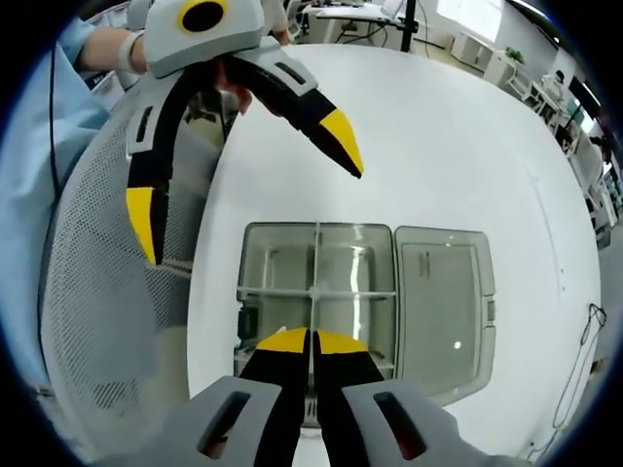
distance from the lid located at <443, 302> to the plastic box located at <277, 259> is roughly 0.16 m
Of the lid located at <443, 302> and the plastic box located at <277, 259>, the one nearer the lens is the lid.
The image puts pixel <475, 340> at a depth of 0.13 m.
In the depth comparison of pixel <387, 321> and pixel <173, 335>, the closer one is pixel <387, 321>.
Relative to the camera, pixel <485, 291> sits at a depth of 0.15 m.
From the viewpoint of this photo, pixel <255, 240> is 0.16 m away.
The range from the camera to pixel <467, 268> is 0.16 m.
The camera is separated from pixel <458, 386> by 0.12 m.
